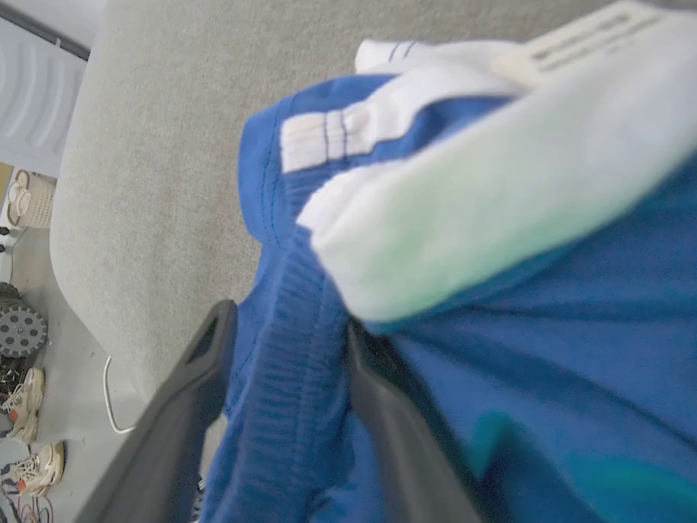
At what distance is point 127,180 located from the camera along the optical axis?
0.298 metres

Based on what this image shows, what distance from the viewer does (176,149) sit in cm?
24.4

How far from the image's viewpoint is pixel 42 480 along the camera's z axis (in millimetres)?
1025

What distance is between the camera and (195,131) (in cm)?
23.0

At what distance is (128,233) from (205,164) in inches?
4.78

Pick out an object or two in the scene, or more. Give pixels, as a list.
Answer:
- fleecy white band [490,182]

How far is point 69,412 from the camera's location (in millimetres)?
1105

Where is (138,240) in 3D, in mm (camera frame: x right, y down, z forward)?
(-161, -18, 269)

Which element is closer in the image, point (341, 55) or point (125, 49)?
point (341, 55)

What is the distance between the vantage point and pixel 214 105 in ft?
0.718

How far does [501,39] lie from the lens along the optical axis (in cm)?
12.0

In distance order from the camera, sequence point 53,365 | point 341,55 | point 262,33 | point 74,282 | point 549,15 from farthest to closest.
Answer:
1. point 53,365
2. point 74,282
3. point 262,33
4. point 341,55
5. point 549,15

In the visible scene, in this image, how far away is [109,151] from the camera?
34.6 cm

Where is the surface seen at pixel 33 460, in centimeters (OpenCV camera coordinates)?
(-104.8, 66.6, 104.2)

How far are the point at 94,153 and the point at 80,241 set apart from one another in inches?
3.90

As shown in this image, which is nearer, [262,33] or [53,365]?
[262,33]

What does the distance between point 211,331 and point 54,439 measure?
1.571 meters

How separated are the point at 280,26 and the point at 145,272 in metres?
0.179
